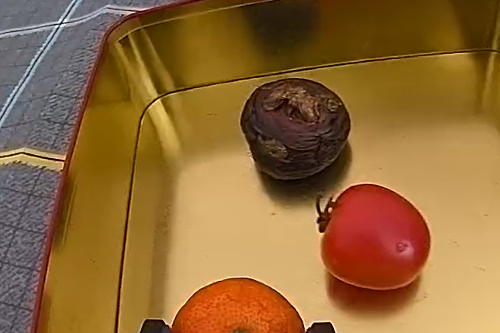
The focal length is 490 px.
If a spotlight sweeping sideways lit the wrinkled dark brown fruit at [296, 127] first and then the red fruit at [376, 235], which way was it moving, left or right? right
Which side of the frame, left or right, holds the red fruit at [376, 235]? right
